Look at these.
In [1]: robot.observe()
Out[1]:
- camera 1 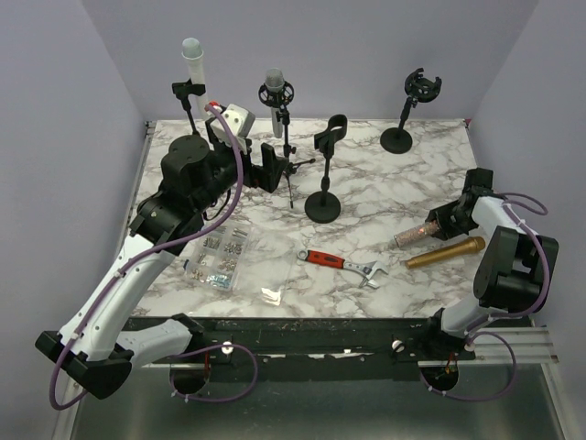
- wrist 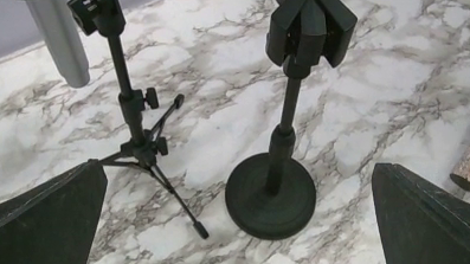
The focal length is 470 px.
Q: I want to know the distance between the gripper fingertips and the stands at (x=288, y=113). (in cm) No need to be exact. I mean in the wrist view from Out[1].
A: 26
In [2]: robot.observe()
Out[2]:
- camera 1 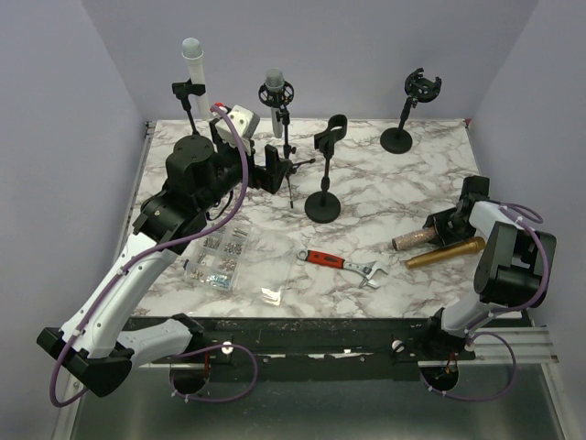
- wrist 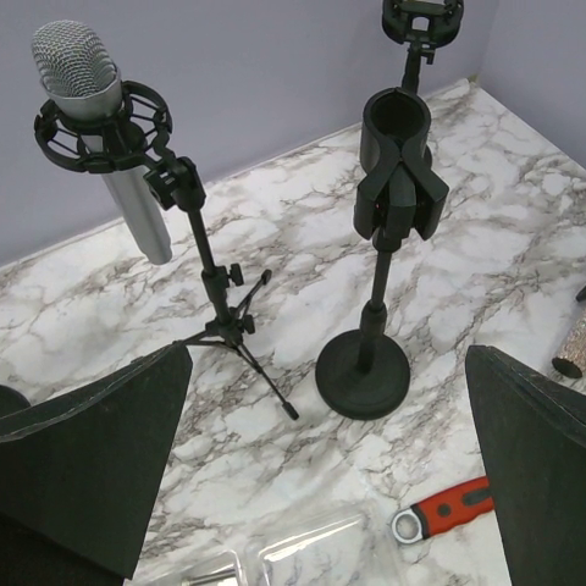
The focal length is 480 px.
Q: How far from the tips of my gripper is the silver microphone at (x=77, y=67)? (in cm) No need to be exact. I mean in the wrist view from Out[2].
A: 28
